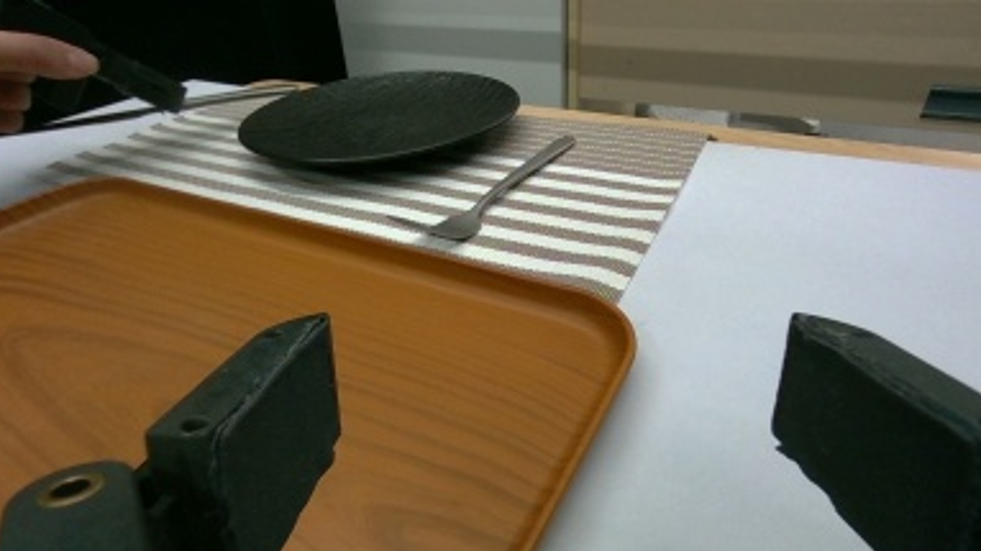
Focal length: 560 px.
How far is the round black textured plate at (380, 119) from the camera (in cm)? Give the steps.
True size ≈ 20.3 cm
Edges: (239, 136), (518, 99)
Apparent size = √((518 - 239)² + (136 - 99)²) = 281 px
Distance from the camera = focal length · true size / apparent size = 560 · 20.3 / 281 = 40.5 cm
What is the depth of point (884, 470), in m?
0.076
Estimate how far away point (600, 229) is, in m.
0.298
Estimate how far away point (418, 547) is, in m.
0.154
